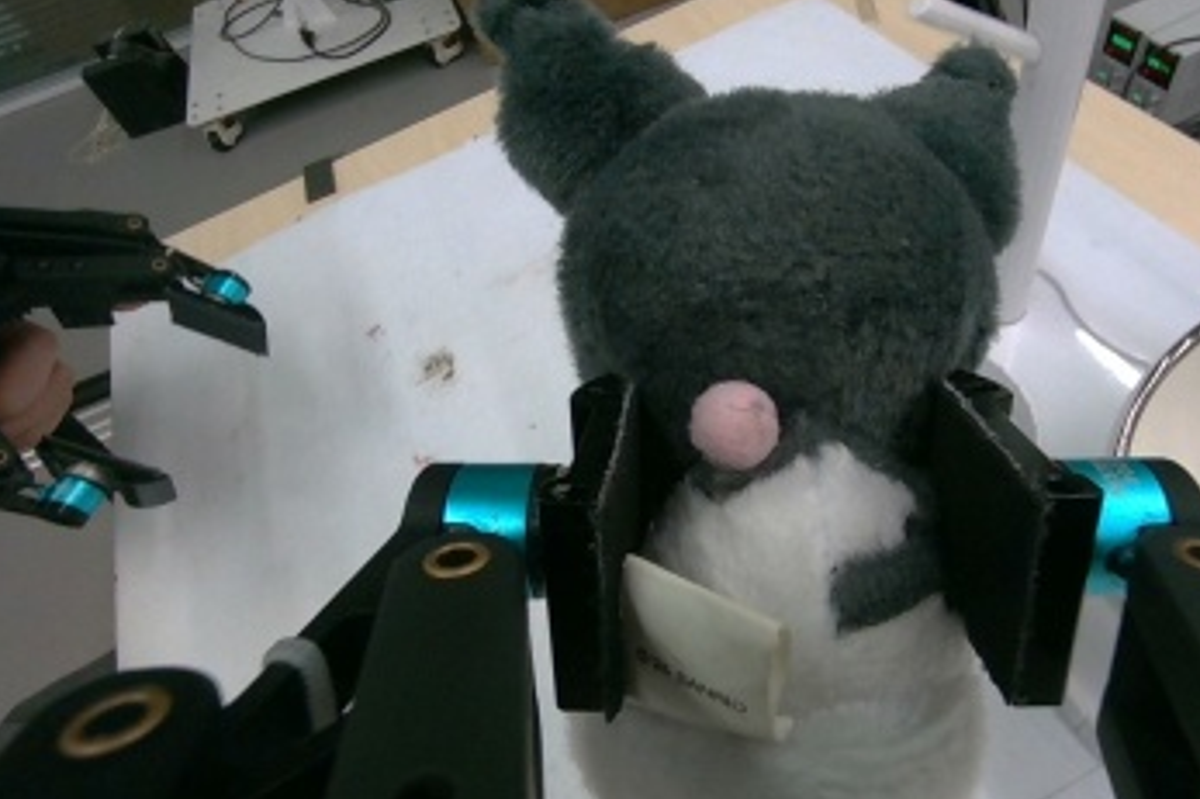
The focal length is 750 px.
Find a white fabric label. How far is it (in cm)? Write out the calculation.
Pixel: (707, 648)
Opposite edges: (623, 623), (780, 696)
Apparent size = sqrt((780 - 623)^2 + (696 - 623)^2) = 173 px
Actual size ≈ 1.8 cm
Depth = focal length * actual size / apparent size = 750 * 1.8 / 173 = 7.8 cm
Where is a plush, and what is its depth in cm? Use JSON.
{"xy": [790, 219], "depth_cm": 8.3}
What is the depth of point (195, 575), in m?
0.332
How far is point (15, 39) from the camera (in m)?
2.044
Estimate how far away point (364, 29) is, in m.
1.781
